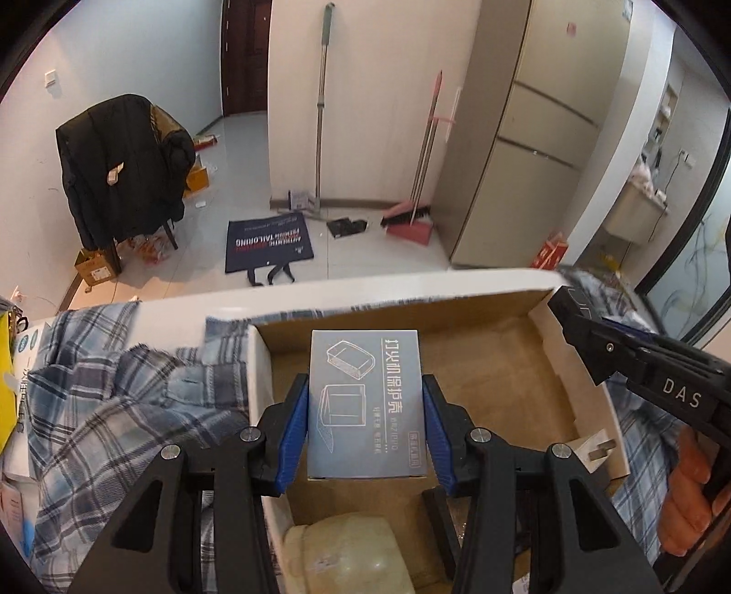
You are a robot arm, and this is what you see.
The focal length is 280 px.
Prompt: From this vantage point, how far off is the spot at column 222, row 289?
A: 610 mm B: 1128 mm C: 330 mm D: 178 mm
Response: B

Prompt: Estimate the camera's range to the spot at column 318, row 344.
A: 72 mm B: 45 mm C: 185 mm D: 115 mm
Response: D

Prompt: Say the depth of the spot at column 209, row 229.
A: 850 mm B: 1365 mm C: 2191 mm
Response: B

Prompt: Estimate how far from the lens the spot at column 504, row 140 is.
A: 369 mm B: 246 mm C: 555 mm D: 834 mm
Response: D

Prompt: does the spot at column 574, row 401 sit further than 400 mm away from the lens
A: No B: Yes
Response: A

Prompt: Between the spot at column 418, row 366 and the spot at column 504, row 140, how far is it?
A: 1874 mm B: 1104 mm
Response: B

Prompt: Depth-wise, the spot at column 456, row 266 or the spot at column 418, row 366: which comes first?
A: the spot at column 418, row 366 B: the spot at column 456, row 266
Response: A

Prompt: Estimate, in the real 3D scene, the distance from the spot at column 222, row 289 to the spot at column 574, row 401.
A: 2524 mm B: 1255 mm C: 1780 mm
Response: B

